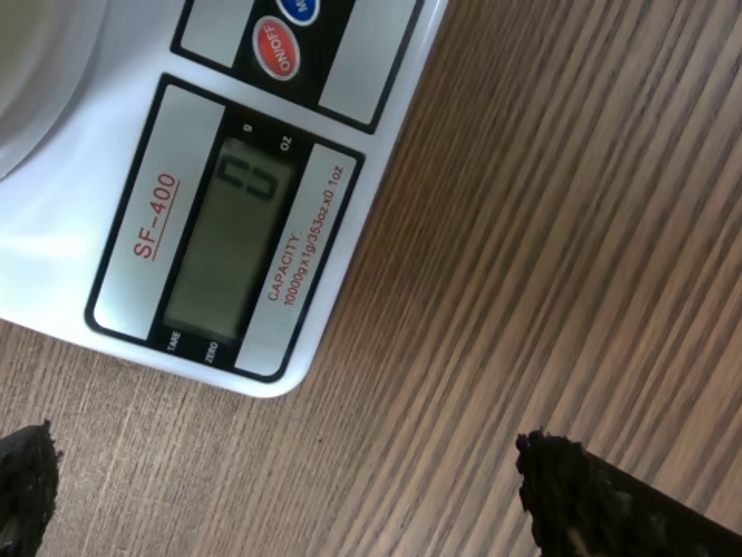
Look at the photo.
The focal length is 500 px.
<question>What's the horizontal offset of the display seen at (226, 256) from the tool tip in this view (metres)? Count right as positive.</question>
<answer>-0.019</answer>
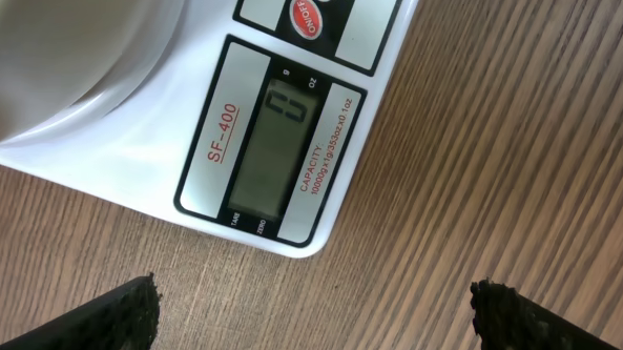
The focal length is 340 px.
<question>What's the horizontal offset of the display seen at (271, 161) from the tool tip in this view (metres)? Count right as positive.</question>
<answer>-0.020</answer>
